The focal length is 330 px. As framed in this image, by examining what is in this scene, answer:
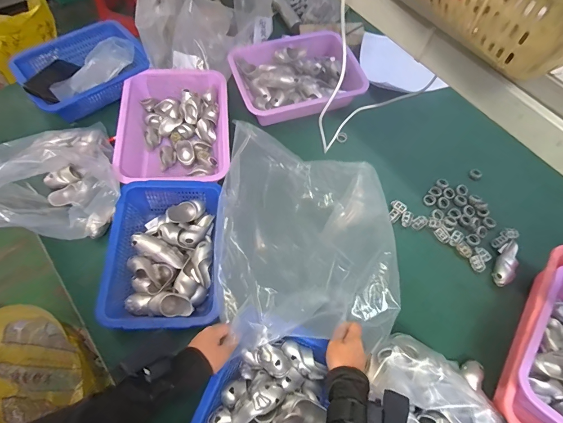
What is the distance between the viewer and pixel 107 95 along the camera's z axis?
75.7cm

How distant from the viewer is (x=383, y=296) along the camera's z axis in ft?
1.765

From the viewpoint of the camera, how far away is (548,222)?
32.64 inches

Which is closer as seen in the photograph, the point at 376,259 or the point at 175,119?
the point at 376,259

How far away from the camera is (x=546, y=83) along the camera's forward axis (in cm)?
24.4

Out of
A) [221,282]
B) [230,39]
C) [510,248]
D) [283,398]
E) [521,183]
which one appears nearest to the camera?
[283,398]

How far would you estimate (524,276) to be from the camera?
2.277ft

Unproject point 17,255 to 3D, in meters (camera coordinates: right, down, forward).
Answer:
(-1.035, 0.172, 1.289)

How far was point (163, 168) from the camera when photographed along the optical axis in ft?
2.332

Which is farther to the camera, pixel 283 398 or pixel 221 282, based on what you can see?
pixel 221 282

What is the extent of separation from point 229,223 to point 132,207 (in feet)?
0.668

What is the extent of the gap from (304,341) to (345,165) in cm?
36.1

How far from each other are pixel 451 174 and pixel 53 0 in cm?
211.8

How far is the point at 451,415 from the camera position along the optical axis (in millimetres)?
453

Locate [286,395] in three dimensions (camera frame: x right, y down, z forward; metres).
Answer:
(0.007, 0.269, 0.481)

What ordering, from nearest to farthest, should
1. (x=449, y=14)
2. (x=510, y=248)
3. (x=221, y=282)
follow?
(x=449, y=14), (x=221, y=282), (x=510, y=248)

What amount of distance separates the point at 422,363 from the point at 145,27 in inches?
31.58

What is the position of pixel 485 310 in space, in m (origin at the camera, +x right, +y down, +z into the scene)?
(0.396, 0.192, 0.638)

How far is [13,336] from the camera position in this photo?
750 millimetres

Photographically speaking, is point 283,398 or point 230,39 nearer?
point 283,398

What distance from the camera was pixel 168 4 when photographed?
71.6 cm

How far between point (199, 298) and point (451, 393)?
408mm

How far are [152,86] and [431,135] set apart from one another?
2.477 feet
